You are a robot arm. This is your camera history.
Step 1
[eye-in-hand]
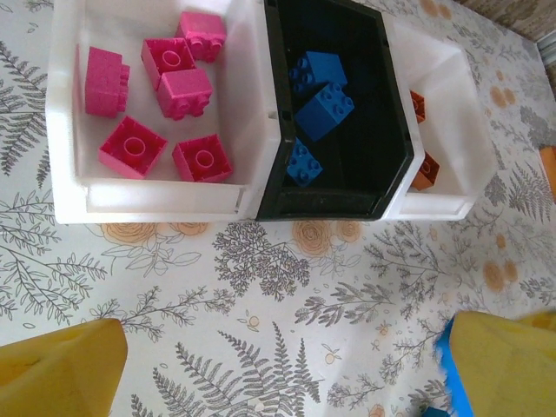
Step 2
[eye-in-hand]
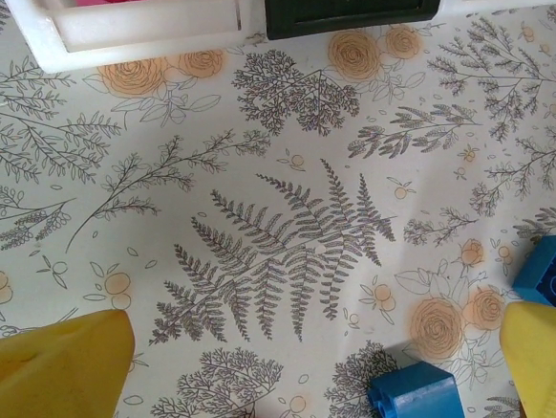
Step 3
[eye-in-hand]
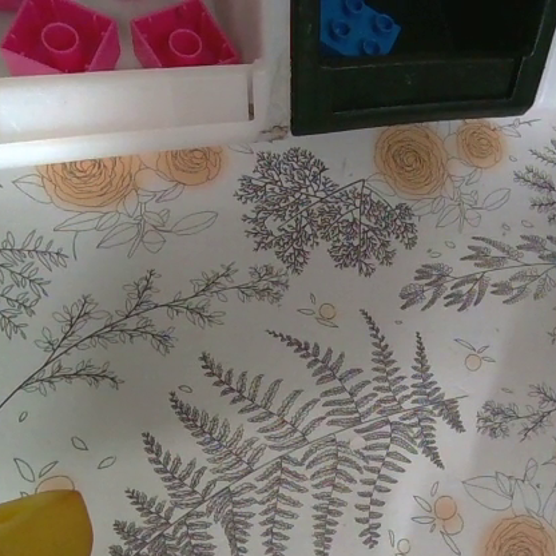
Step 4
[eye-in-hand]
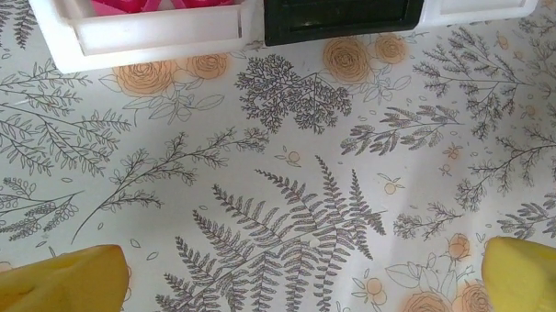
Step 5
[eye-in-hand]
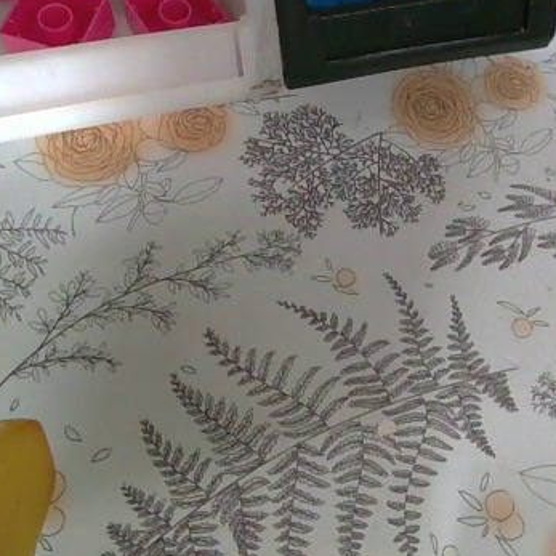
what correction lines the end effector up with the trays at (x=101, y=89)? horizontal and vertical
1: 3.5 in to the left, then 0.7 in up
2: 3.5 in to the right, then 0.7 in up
1
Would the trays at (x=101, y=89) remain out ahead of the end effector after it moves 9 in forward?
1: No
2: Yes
1
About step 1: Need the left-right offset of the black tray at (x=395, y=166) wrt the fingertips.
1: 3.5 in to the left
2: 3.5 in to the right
2
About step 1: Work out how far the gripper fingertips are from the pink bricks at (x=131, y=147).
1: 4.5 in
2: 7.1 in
2
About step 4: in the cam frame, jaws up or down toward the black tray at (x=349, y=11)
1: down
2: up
2
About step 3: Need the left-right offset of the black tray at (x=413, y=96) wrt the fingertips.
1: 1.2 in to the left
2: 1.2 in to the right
2
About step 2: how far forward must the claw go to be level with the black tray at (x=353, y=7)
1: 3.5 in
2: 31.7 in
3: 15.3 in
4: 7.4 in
4
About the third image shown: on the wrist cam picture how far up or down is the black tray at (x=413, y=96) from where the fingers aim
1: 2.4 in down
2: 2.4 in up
2
